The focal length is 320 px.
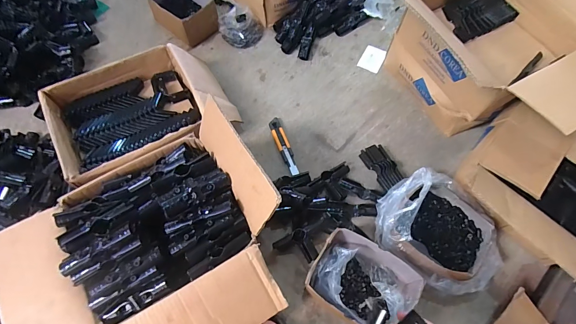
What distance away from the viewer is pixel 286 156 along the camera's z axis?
33.19 inches

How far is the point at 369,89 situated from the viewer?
94.7 centimetres

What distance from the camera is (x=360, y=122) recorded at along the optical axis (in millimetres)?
892

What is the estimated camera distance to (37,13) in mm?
970

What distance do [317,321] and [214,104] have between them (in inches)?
19.86

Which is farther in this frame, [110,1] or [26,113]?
[110,1]

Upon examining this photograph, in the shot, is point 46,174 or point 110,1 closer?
point 46,174

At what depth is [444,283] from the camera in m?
0.64

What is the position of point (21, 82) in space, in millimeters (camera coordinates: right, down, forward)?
(-741, -222, 901)

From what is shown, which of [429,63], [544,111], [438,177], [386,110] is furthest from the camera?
[386,110]

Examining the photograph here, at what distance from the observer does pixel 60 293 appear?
0.57m

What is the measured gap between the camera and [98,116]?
0.82 metres

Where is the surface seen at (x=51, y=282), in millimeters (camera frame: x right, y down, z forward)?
(-426, 218, 572)

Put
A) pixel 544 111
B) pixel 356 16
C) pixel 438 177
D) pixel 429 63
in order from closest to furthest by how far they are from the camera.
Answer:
pixel 544 111, pixel 438 177, pixel 429 63, pixel 356 16

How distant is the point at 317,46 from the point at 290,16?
12.4 cm

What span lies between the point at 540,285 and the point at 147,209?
0.84m

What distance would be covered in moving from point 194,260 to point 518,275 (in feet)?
2.34

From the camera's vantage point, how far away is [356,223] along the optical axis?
30.06 inches

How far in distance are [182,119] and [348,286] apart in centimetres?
57.2

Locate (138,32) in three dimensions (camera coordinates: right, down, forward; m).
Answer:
(-0.495, -0.431, 1.077)

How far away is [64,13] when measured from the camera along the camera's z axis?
40.33 inches

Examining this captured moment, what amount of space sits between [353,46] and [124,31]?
752 millimetres
